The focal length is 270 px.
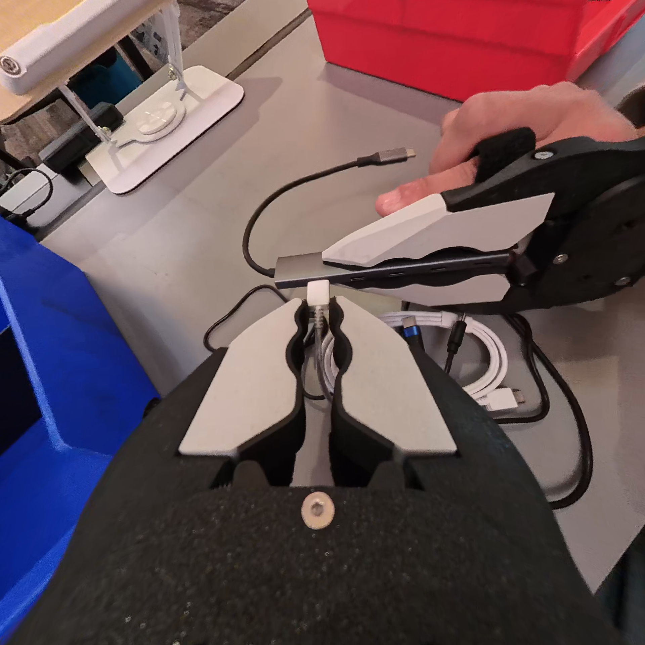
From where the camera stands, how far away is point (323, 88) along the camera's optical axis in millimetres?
334

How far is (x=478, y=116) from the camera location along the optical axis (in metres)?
0.122

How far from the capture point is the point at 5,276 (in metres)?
0.178

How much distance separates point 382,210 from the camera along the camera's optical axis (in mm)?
139

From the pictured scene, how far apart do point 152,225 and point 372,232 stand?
0.296 metres

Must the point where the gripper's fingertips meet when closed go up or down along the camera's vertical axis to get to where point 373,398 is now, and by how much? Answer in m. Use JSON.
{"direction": "down", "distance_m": 0.031}

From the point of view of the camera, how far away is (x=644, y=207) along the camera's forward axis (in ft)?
0.354

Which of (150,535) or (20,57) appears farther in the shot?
(20,57)

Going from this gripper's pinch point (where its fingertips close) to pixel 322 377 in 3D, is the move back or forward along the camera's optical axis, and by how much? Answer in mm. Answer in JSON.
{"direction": "forward", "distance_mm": 35}

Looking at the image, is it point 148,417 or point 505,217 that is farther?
point 505,217

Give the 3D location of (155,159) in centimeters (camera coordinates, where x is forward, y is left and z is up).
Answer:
(35.7, 22.1, 21.5)

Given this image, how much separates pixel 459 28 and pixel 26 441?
513 millimetres

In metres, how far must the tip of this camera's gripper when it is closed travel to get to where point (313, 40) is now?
0.454

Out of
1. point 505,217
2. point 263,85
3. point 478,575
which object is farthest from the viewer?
point 263,85

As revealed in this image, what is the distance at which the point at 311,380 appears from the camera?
0.205 m

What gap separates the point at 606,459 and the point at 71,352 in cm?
32.1

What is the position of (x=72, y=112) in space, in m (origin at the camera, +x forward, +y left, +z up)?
(2.059, 1.905, 1.596)

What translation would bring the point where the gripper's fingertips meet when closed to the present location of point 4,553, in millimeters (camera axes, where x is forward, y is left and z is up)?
(65, 243, -188)

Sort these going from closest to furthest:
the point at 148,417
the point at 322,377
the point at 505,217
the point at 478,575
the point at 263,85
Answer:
1. the point at 478,575
2. the point at 148,417
3. the point at 505,217
4. the point at 322,377
5. the point at 263,85

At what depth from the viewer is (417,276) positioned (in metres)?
0.150

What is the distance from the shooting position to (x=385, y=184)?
10.13 inches

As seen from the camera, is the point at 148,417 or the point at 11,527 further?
the point at 11,527

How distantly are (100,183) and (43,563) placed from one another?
0.423 meters

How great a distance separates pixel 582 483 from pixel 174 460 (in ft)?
0.661

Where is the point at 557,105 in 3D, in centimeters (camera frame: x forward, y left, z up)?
(12.2, -10.6, 9.8)

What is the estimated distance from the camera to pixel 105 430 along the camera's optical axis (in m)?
0.142

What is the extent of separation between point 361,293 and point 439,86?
23.6cm
